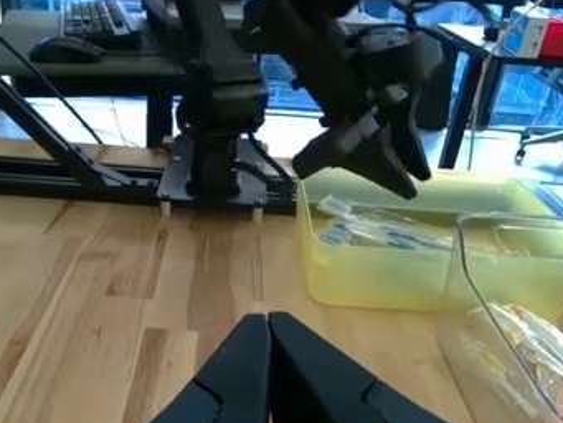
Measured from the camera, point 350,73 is 44.5 centimeters away.
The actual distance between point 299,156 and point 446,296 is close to 17.6 centimeters.
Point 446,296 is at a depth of 46.9 centimeters.
